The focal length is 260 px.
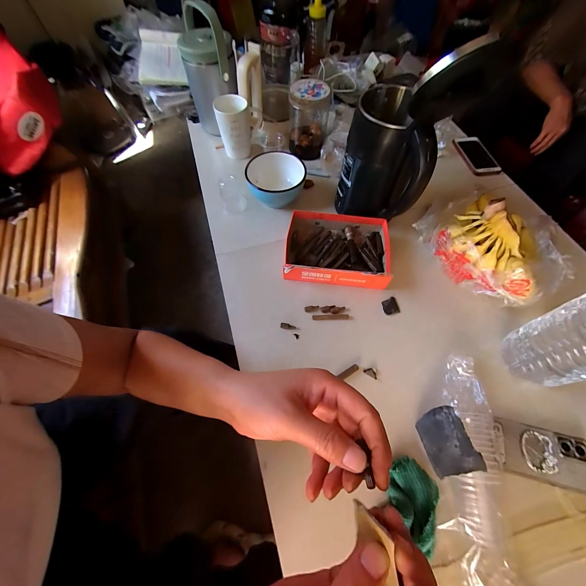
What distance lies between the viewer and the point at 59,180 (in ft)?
2.691

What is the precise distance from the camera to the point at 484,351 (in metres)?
0.487

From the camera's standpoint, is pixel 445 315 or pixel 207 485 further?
pixel 207 485

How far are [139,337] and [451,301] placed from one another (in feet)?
1.800

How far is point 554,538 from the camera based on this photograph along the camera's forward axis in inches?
13.90

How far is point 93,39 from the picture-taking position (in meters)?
1.276

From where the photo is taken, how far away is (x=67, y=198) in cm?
80.9

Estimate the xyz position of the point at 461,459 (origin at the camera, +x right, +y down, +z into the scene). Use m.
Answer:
(0.221, 0.219, 0.341)

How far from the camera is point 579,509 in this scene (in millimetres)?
367

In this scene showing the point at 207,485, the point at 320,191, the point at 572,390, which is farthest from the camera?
the point at 207,485

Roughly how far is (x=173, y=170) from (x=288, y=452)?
1.424 metres

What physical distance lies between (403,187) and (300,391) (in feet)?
1.436

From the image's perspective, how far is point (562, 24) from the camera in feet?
2.453

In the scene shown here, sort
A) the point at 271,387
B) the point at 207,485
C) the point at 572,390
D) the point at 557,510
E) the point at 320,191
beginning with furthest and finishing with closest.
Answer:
the point at 207,485
the point at 320,191
the point at 572,390
the point at 557,510
the point at 271,387

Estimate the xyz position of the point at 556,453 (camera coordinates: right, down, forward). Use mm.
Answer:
(391, 238, 386)

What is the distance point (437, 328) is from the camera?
1.648ft

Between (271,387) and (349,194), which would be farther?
(349,194)

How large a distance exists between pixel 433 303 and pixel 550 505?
0.328 metres

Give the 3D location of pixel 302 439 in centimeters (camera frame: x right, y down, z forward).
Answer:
(0.6, 10.3, 18.3)

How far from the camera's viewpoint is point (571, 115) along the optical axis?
786mm

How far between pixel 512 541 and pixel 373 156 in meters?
0.623

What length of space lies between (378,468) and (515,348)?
1.351 feet

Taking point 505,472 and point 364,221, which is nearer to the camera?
point 505,472
